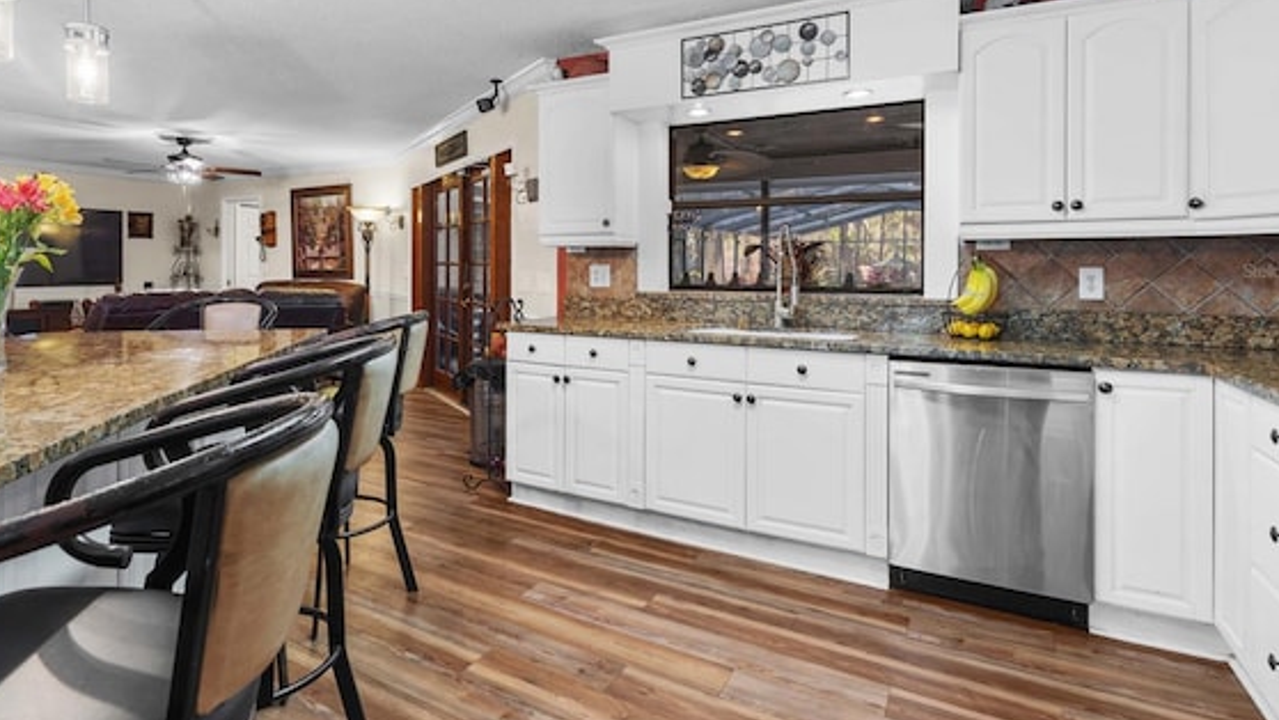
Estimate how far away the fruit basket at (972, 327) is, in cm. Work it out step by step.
Endpoints: (943, 325), (1002, 329)
Real span ≈ 24.0 cm
Apparent span = √((1002 - 943)² + (329 - 325)²) = 59 px
Focal length ≈ 680 px
Distance = focal length · real span / apparent span = 680 · 24.0 / 59 = 276.6 cm
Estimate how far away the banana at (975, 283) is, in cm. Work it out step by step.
Endpoints: (990, 264), (966, 316)
Real span ≈ 23.0 cm
Apparent span = √((990 - 966)² + (316 - 264)²) = 57 px
Distance = focal length · real span / apparent span = 680 · 23.0 / 57 = 274.4 cm
